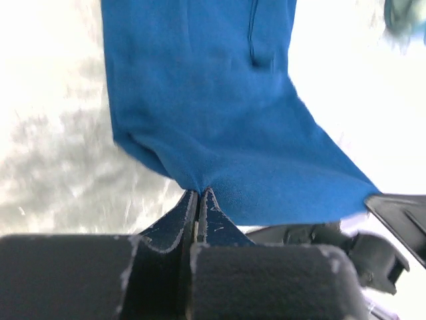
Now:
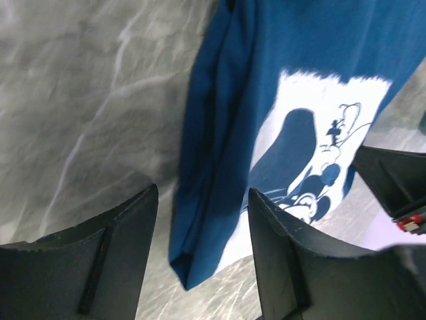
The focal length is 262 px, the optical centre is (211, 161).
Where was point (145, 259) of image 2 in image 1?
on the gripper
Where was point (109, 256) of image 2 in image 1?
on the gripper
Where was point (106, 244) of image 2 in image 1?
on the gripper
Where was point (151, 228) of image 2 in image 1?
on the gripper
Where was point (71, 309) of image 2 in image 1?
on the gripper
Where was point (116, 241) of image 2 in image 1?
on the gripper
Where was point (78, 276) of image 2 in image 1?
on the gripper
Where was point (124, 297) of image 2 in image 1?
on the gripper
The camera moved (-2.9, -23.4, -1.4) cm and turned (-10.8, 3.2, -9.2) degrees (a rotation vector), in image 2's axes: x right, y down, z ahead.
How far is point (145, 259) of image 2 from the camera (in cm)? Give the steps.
In image 1: it moves with the camera, so can't triangulate
Depth: about 12.5 cm
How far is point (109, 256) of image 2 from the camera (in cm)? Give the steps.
In image 1: it moves with the camera, so can't triangulate
Depth: about 8.2 cm
